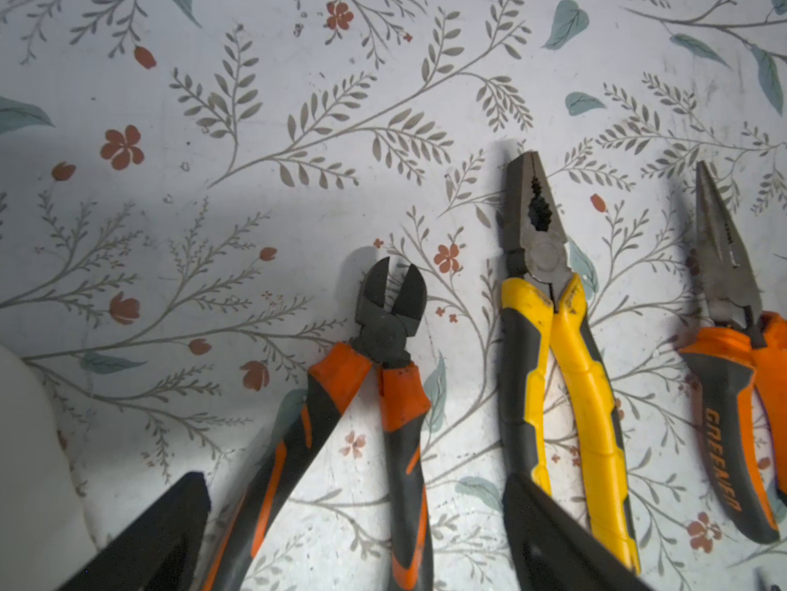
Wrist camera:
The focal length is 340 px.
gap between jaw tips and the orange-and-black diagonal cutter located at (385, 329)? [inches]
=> Something like 2.2 in.
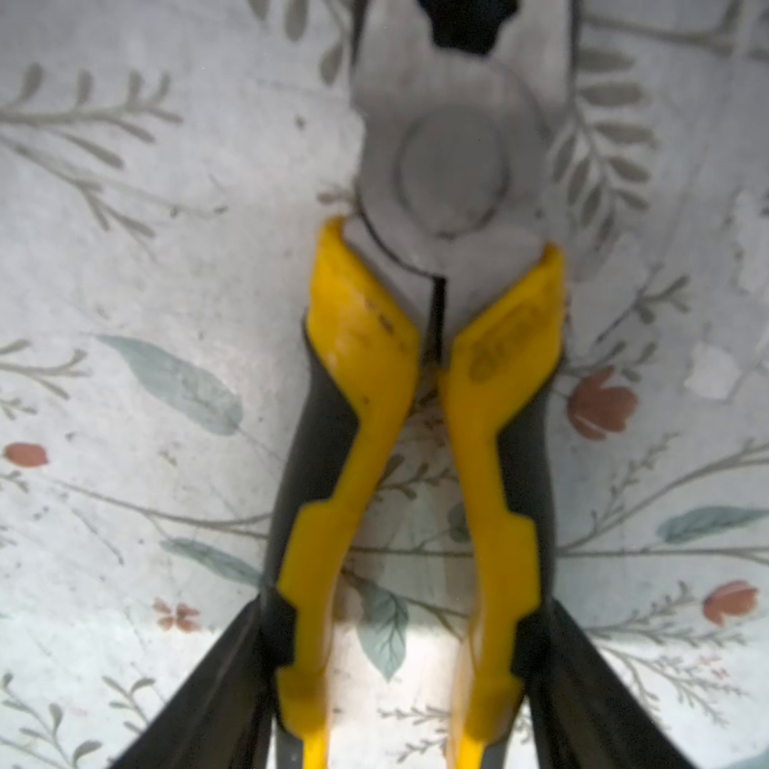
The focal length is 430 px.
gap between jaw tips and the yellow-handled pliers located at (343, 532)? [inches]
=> Something like 1.6 in.
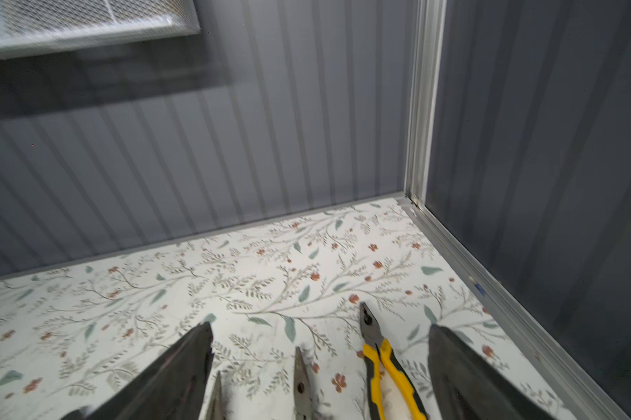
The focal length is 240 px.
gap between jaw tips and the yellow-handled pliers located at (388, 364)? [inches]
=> Something like 8.5 in.
